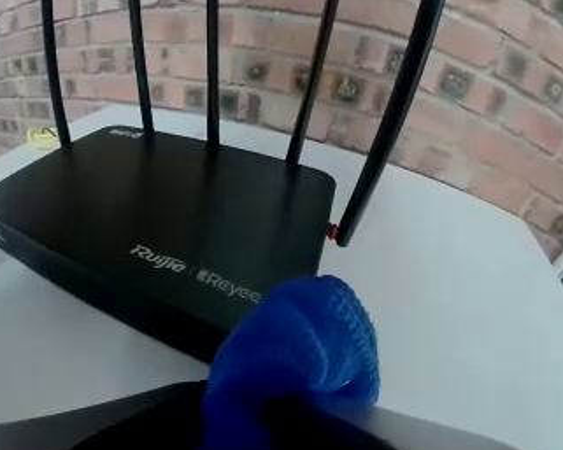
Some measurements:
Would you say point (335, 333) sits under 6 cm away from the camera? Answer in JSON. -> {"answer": false}
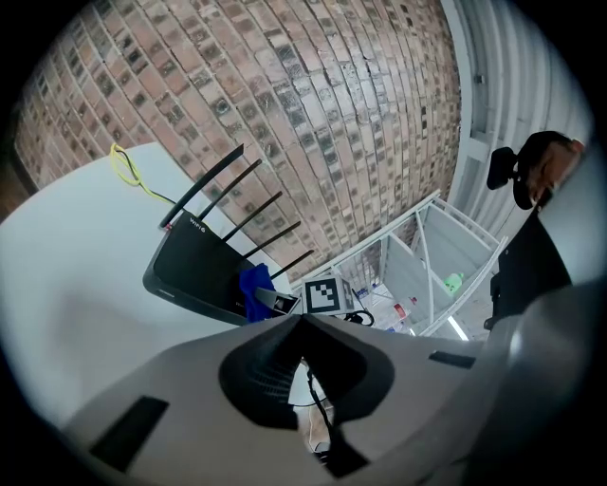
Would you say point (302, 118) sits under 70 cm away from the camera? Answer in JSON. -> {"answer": true}
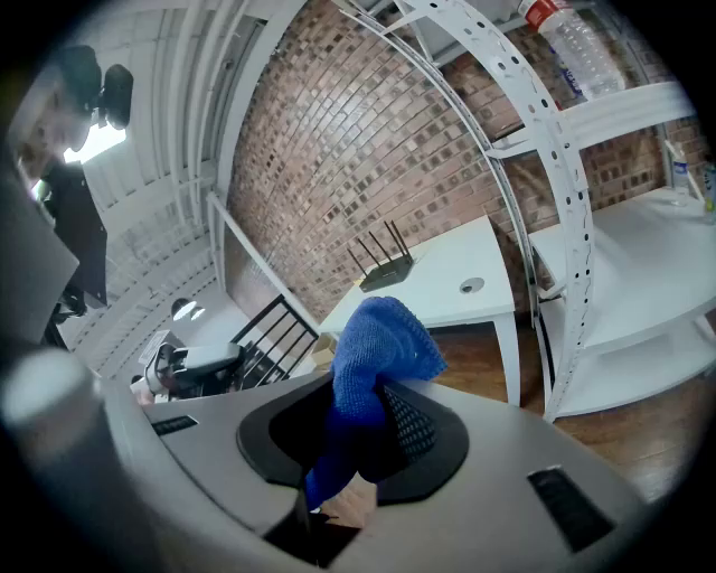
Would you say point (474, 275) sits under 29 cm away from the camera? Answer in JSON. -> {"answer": false}
